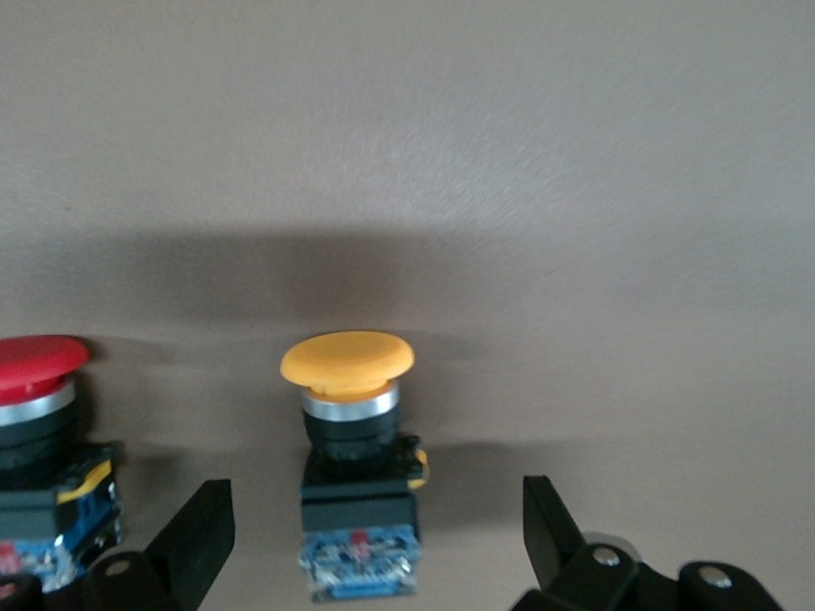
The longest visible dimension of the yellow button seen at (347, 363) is 1.6 inches.
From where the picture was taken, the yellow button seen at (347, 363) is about 5.8 inches away.
